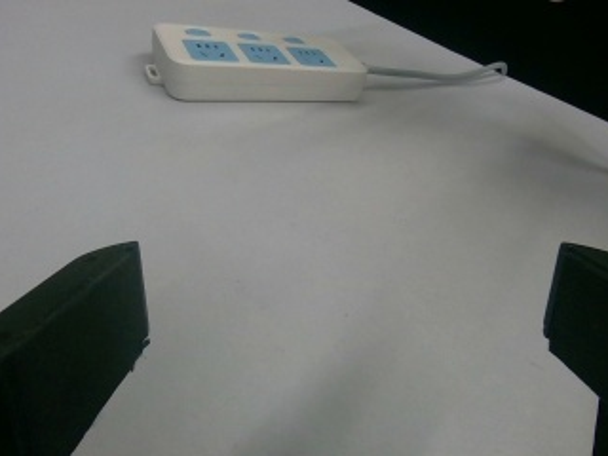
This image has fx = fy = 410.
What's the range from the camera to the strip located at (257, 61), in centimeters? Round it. 30 centimeters
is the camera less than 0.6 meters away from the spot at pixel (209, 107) Yes
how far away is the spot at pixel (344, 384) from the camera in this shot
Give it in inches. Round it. 7 inches
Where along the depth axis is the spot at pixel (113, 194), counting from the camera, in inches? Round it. 8 inches
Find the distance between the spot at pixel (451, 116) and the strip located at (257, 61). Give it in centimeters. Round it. 20 centimeters
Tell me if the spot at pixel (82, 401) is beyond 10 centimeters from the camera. No
